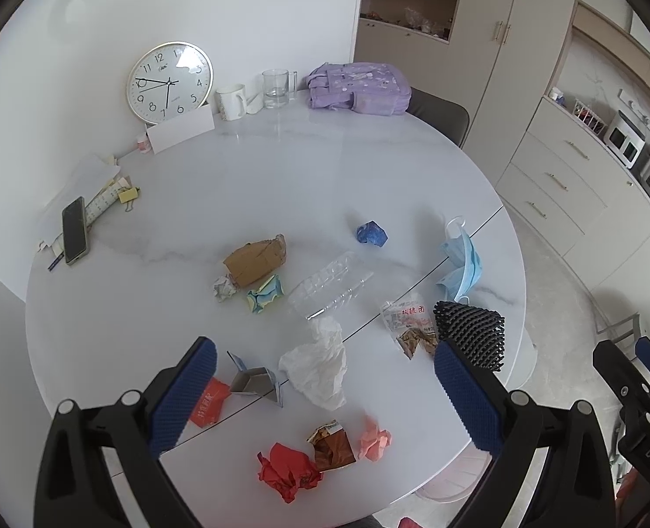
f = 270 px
Work out how far the spot at (228, 149) is from the table at (286, 168). (in centimeters) Round it.
about 18 cm
